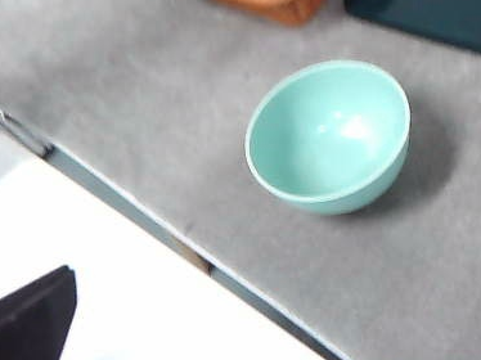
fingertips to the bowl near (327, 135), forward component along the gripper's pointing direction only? About 32.6 centimetres.
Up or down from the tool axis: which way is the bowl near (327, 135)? Down.
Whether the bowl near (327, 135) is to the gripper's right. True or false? True.
